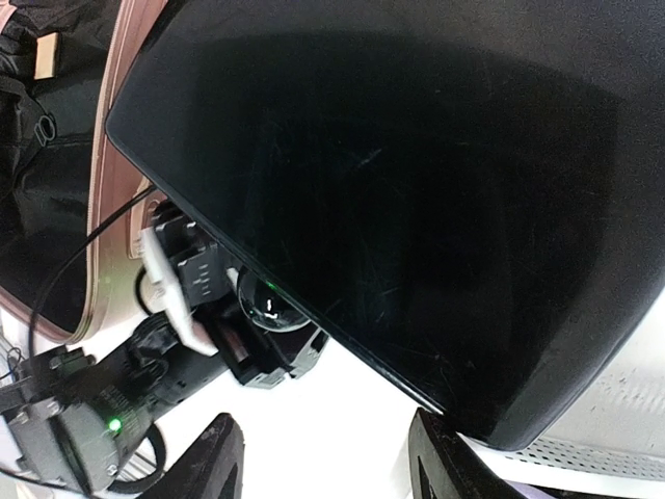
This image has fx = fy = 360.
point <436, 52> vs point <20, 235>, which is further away point <20, 235>
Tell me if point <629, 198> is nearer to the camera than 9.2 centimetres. yes
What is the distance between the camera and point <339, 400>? 29.1 centimetres
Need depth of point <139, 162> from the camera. 9.6 centimetres
